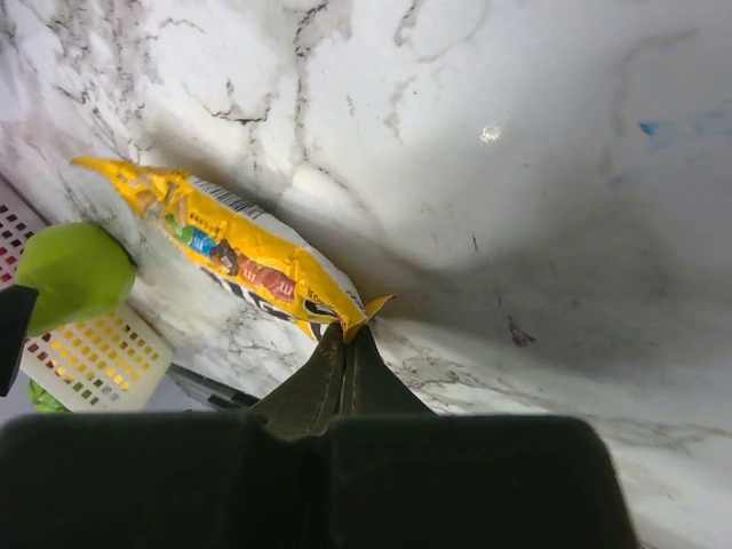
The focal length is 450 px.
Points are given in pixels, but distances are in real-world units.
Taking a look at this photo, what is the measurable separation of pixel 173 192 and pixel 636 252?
0.139 metres

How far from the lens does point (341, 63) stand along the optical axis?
9.3 centimetres

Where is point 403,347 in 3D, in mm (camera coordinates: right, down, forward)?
(12, 26, 163)

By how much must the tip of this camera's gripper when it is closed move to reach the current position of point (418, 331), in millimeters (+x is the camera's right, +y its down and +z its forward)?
(22, -2, 0)

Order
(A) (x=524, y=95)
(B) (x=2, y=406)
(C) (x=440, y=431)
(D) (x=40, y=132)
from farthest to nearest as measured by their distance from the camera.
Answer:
1. (B) (x=2, y=406)
2. (D) (x=40, y=132)
3. (A) (x=524, y=95)
4. (C) (x=440, y=431)

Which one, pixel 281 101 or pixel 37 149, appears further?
pixel 37 149

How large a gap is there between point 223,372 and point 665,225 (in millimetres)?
405

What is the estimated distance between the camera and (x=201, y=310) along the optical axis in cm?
31.0

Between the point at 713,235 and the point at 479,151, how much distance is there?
0.136ft

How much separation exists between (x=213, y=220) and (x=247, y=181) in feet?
0.057

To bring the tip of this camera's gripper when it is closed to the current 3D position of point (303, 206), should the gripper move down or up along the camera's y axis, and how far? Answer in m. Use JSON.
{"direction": "up", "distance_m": 0.042}

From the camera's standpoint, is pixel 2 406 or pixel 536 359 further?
pixel 2 406

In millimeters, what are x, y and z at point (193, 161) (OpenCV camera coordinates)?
(-65, -42, 165)

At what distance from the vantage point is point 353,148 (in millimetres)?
109

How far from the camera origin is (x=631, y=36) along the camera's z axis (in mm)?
60

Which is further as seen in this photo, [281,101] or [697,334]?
[281,101]

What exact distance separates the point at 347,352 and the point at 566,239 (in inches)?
2.40

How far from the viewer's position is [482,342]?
5.17 inches

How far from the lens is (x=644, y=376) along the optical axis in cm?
10.1

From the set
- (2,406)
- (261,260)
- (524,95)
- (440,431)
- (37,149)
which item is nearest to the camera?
(440,431)

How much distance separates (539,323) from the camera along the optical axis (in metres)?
0.111

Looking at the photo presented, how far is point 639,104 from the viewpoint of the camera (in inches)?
2.57

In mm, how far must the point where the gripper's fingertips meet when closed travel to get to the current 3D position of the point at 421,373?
37

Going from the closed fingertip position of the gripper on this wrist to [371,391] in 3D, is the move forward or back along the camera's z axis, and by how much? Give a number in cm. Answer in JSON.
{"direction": "back", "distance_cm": 6.0}

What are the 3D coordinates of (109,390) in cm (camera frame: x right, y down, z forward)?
(-25.8, 11.3, 44.1)

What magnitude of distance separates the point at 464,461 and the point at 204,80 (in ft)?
0.423

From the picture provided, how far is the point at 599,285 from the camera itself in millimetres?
92
